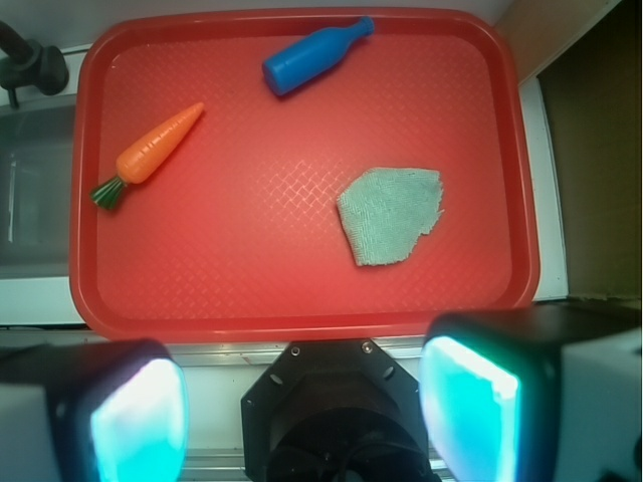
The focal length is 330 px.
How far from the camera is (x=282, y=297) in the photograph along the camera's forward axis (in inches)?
11.23

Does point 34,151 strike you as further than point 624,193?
Yes

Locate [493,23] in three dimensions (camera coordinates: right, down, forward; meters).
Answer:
(0.187, -0.221, 0.306)

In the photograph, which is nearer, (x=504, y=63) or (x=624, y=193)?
(x=624, y=193)

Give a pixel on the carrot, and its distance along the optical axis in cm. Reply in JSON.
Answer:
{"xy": [156, 151], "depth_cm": 27.7}

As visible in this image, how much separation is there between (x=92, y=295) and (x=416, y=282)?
0.280 m

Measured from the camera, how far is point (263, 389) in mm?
256

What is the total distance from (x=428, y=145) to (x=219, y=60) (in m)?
0.209

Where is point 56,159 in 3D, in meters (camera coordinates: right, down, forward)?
(-0.233, -0.081, 0.295)

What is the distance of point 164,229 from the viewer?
0.287 meters

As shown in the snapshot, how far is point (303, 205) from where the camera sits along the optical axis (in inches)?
11.51

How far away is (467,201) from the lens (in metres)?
0.298

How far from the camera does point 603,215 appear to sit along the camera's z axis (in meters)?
0.264

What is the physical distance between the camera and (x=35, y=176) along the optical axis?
29.3 centimetres

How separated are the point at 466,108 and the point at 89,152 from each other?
13.71 inches

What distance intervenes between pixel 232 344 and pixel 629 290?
331mm

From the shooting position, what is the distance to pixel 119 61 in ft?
0.985
